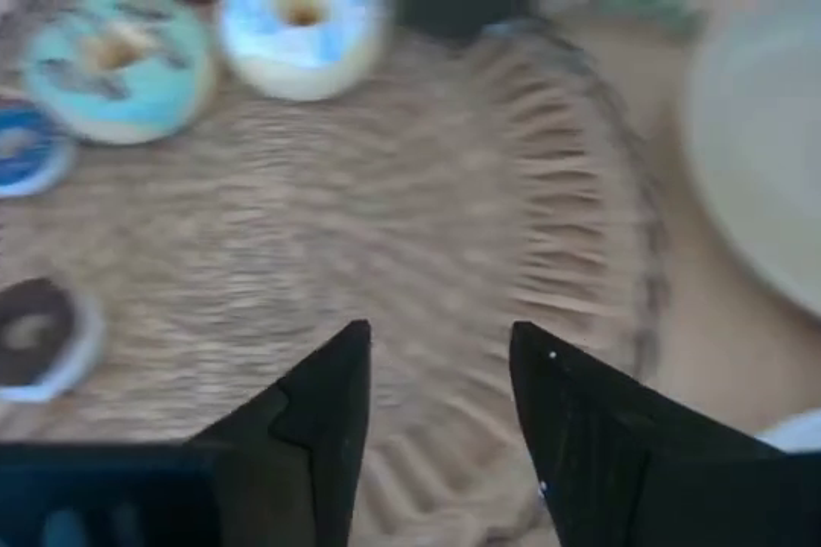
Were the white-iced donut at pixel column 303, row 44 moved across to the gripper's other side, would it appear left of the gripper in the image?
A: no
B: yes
A
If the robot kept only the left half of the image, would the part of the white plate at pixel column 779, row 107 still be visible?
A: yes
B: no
B
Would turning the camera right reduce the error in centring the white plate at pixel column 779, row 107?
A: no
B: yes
B
